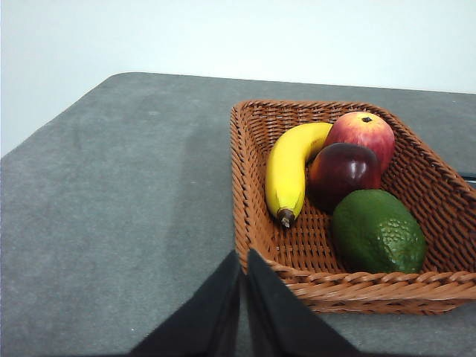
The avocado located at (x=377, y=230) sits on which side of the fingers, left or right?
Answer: right
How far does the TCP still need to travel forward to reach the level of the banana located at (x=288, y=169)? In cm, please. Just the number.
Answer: 19.1
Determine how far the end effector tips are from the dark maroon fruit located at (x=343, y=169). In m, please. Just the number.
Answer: 0.193
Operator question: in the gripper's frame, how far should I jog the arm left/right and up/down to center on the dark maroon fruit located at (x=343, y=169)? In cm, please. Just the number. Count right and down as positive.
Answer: [8.5, 2.4]
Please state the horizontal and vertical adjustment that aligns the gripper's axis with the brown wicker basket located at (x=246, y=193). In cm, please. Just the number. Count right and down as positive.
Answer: [0.1, 2.8]
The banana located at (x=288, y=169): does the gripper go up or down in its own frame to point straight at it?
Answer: down
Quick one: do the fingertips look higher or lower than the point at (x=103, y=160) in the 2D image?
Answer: lower
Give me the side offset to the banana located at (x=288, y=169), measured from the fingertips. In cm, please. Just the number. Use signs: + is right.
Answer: 4.1
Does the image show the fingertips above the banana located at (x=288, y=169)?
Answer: nope
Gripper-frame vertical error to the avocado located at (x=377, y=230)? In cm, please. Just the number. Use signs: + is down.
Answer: 4.5
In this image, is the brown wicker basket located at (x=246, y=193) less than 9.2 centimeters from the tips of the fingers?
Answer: nope
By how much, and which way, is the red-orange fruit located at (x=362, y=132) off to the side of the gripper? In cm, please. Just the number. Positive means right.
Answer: 11.5
